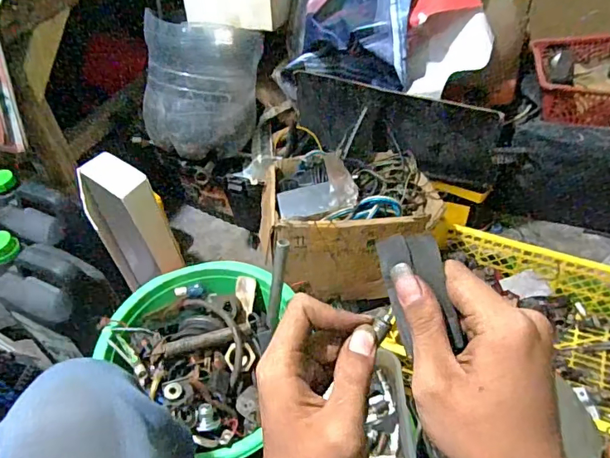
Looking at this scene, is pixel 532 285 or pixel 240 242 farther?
pixel 240 242

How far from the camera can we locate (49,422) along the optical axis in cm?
34.2

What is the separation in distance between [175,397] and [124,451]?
206 millimetres

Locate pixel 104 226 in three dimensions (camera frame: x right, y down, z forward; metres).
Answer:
(-0.388, -0.005, 0.915)

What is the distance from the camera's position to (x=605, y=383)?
2.777ft

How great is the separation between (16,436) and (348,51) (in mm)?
789

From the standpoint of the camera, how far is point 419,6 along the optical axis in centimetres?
87.0

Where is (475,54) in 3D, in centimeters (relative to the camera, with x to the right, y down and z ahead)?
(30.2, -31.0, 86.7)

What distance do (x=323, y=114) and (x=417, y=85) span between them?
0.662 feet

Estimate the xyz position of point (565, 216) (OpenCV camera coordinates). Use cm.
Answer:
(57.7, -2.8, 108.3)

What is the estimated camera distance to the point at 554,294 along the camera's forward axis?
0.93 meters

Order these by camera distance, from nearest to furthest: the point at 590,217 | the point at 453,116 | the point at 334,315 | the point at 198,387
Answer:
the point at 334,315 < the point at 198,387 < the point at 453,116 < the point at 590,217

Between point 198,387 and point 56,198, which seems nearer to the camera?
point 198,387

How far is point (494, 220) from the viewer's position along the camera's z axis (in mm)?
1101

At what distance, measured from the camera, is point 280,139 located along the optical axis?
107.1 centimetres

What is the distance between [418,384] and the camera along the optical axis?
10.06 inches

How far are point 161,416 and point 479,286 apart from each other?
0.899 feet

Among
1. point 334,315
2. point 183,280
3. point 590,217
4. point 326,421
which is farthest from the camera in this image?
point 590,217

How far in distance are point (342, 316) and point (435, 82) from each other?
2.349 feet

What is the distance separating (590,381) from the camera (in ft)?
2.76

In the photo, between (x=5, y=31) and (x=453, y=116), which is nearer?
(x=5, y=31)

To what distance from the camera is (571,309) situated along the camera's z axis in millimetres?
926

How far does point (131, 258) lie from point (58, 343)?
8.77 inches
